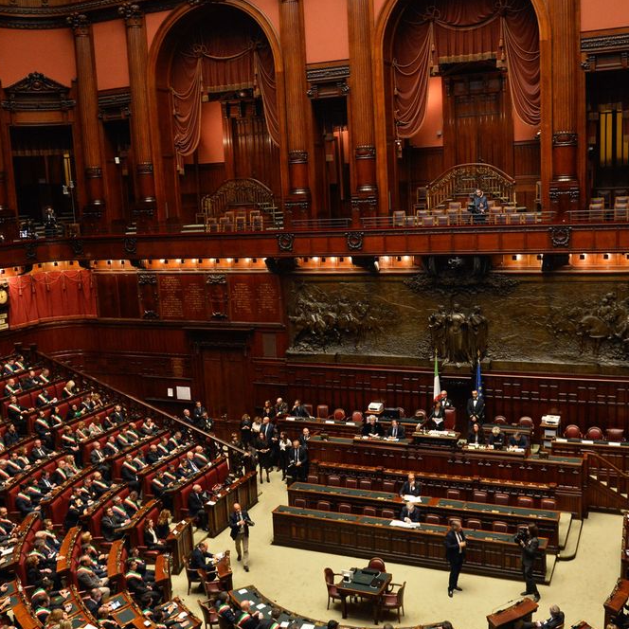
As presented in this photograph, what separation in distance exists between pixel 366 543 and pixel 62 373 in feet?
30.4

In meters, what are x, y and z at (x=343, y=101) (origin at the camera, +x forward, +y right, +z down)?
(19.71, 0.71, -5.24)

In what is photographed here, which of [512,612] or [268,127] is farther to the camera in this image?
[268,127]

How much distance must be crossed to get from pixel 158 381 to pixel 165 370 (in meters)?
0.37

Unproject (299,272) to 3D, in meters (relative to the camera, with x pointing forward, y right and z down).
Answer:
(18.31, -0.34, -0.97)

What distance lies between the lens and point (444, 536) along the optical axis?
1254 cm

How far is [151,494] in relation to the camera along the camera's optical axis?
14.5 m

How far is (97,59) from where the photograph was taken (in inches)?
819

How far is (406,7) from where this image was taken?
1832 centimetres

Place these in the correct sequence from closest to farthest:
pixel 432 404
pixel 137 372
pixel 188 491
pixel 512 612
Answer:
pixel 512 612
pixel 188 491
pixel 432 404
pixel 137 372

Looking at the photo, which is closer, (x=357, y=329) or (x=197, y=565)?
(x=197, y=565)

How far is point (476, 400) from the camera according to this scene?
16.3 metres

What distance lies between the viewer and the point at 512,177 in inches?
747

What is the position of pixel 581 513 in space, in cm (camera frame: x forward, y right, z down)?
(1393, 464, 347)

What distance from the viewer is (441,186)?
18127mm

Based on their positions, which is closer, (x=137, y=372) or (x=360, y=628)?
(x=360, y=628)

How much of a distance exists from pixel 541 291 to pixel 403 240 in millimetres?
3008

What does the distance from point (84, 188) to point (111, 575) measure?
12880 millimetres

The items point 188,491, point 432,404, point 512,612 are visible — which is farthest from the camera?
point 432,404

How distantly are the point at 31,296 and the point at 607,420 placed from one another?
1408 cm

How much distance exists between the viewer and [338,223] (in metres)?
19.9

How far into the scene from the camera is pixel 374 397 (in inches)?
710

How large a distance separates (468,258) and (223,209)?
23.3 feet
